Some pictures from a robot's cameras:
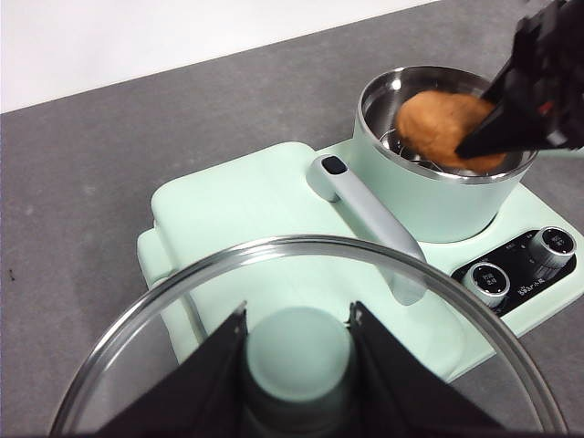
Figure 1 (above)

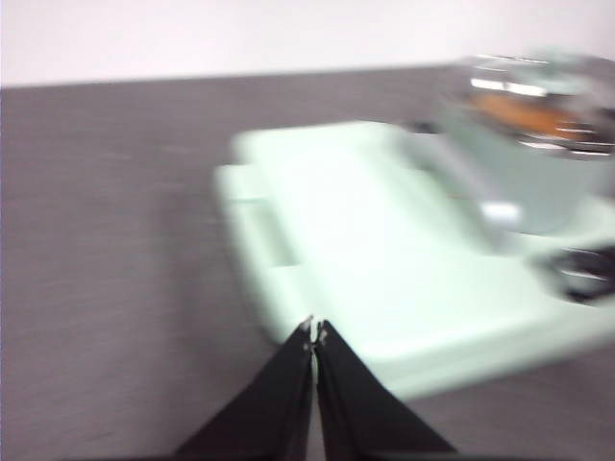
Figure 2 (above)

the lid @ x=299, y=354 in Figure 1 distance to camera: 10 centimeters
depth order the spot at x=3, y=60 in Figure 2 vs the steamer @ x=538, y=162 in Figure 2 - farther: The spot at x=3, y=60 in Figure 2
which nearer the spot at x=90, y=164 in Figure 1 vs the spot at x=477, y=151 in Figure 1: The spot at x=477, y=151 in Figure 1
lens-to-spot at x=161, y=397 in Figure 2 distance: 30 centimeters
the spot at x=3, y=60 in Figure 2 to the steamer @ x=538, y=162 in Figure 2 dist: 64 centimeters
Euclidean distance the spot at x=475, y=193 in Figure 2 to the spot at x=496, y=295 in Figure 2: 7 centimeters
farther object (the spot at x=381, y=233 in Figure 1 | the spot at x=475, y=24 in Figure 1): The spot at x=475, y=24 in Figure 1
